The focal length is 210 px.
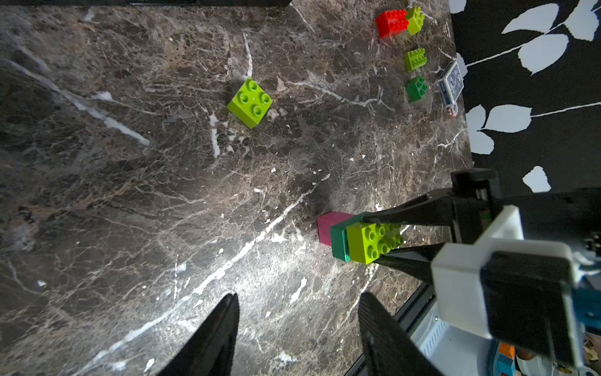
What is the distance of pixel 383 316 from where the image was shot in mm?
76

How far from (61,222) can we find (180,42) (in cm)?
16.1

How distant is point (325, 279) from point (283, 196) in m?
0.119

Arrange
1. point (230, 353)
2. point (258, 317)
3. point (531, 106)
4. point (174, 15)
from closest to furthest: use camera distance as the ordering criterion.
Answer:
1. point (230, 353)
2. point (174, 15)
3. point (258, 317)
4. point (531, 106)

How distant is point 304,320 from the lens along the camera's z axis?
25.1cm

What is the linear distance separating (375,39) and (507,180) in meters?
0.592

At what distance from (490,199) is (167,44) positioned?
0.280m

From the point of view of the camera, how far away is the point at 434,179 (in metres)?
0.461

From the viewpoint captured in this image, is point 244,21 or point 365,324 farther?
point 244,21

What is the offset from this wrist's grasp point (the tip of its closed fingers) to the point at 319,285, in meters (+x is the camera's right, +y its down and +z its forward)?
(0.031, 0.072, 0.171)

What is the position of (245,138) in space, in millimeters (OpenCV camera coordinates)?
(-52, -43, 220)

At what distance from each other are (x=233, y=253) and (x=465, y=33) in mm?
817

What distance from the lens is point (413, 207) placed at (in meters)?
0.177

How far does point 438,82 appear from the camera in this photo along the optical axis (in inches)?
19.24

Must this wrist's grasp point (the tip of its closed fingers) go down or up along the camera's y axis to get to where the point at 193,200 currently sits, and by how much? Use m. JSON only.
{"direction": "up", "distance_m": 0.035}

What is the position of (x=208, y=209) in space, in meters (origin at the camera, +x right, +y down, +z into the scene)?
(-0.081, 0.023, 0.196)

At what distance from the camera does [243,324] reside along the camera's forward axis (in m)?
0.210

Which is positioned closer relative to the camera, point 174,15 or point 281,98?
point 174,15

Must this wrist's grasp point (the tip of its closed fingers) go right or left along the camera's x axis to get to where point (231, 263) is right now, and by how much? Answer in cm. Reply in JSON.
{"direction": "left", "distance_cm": 6.3}

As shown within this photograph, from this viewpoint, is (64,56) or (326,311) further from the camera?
(326,311)

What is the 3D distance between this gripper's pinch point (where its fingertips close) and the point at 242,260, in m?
0.131

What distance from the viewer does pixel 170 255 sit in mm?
177

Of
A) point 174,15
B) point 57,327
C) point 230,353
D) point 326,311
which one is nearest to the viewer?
point 230,353

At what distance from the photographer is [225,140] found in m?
0.208

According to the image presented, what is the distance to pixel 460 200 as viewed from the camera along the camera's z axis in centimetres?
15.7

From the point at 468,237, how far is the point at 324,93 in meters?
0.218

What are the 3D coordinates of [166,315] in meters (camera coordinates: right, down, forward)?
(-0.106, 0.103, 0.174)
